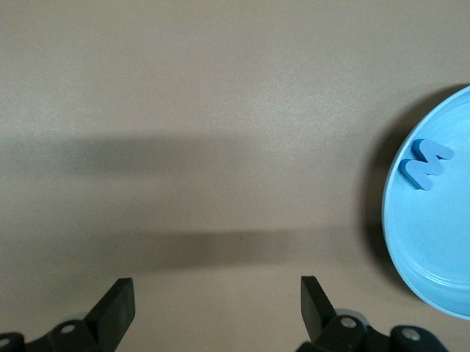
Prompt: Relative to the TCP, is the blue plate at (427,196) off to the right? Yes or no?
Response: yes

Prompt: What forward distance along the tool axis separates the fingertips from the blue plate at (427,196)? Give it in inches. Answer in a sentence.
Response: Depth-wise, along the approach, the blue plate at (427,196) lies in front of the fingers by 3.0 inches.

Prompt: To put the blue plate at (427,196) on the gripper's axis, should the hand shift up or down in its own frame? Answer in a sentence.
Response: In the gripper frame, the vertical direction toward the blue plate at (427,196) is up.

